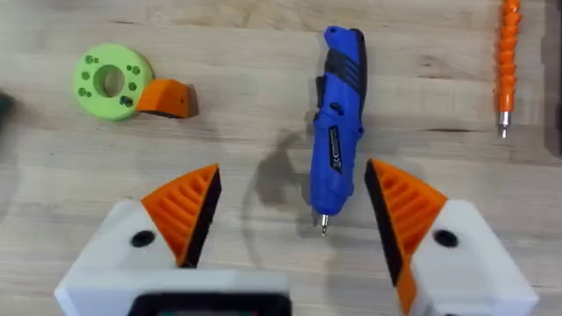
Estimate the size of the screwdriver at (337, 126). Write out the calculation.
Actual size ~ 20.0 cm
Endpoints: (331, 215), (345, 28)
Apparent size = sqrt((345 - 331)**2 + (215 - 28)**2) = 188 px
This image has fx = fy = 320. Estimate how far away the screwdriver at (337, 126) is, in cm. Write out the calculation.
Depth = focal length * actual size / apparent size = 320 * 20.0 / 188 = 34.0 cm
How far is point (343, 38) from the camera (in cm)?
34.2
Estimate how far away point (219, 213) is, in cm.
38.8
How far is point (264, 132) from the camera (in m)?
0.384
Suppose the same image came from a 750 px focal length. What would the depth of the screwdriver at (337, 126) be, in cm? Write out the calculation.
Depth = focal length * actual size / apparent size = 750 * 20.0 / 188 = 79.8 cm
